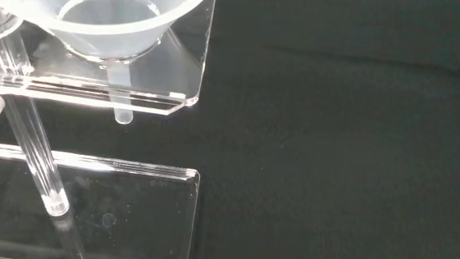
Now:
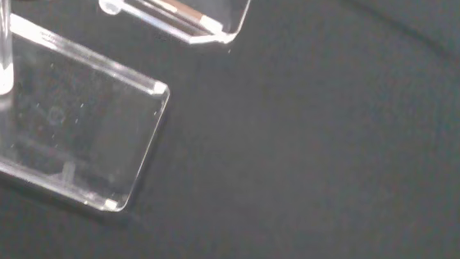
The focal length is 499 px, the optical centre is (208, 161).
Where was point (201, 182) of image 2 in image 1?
[247, 242]
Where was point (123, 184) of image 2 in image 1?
out of view
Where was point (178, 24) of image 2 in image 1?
[155, 105]
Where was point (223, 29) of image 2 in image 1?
[186, 97]
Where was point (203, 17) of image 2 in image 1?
[171, 93]
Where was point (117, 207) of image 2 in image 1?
out of view
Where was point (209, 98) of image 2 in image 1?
[235, 169]
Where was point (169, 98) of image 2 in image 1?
[200, 179]
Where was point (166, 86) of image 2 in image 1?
[195, 170]
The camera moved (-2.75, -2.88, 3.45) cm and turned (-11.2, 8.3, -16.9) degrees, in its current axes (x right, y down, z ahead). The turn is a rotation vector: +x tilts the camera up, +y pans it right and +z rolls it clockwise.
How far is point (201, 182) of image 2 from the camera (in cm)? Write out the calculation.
Match in image 1: (247, 242)
Lens distortion: small
Without the rotation = (247, 242) rotated by (11.2, -8.3, 16.9) degrees = (165, 142)
Parallax in y = 142 - 182 = -40 px
Pixels from centre = 142 - 161 = -19 px
Depth = (focal length * move down - pixels from centre * move ahead) / parallax = (499 * (-2.88) - (-19) * 3.45) / (-40) = (-1437.12 - (-65.55)) / (-40) = -1371.57 / (-40) = 34.3 cm
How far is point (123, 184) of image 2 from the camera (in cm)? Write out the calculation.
Match in image 1: out of view, so can't triangulate
Depth by eye ≈ 32.4 cm
